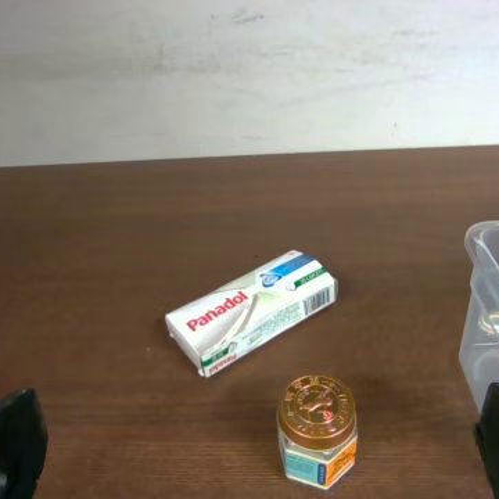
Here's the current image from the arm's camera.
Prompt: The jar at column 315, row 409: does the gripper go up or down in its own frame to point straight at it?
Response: down

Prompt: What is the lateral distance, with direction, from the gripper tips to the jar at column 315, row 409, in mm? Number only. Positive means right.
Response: +25

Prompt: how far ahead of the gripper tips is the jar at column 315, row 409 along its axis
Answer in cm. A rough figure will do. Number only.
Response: 10

